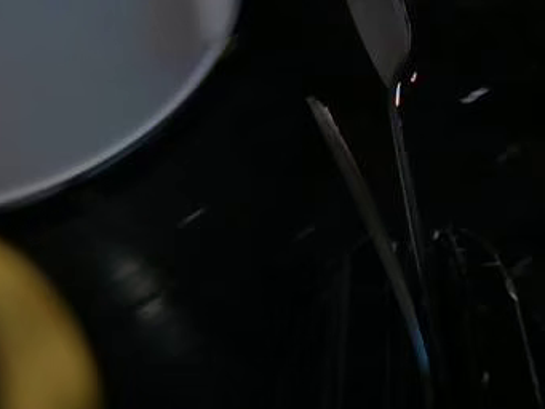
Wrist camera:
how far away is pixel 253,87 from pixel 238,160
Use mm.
About 38 millimeters.

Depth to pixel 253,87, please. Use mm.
About 282 millimeters.

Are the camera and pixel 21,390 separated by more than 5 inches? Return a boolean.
True

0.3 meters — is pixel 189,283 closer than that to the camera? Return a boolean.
True

